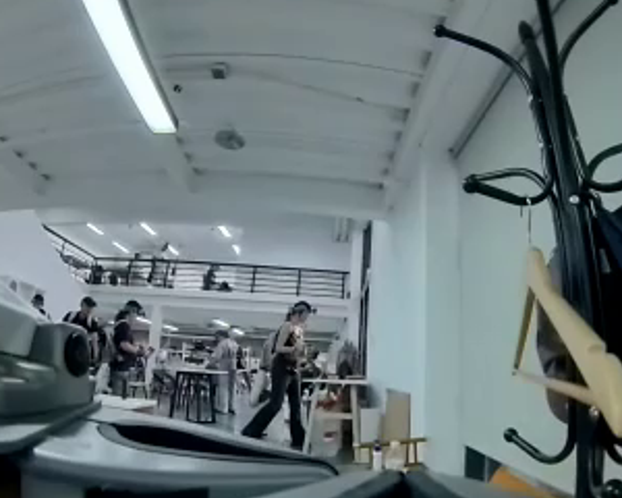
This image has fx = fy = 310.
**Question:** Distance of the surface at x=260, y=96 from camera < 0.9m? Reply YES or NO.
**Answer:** NO.

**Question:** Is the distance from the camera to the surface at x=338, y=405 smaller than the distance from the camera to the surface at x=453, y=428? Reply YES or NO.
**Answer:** NO.

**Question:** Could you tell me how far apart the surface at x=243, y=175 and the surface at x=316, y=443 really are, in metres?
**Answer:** Around 2.67m.

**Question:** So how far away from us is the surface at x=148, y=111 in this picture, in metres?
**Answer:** Around 1.97m.

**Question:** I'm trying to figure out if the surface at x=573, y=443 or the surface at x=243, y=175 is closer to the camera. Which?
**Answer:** The surface at x=573, y=443.

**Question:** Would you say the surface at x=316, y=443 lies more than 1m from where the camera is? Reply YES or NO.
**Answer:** YES.

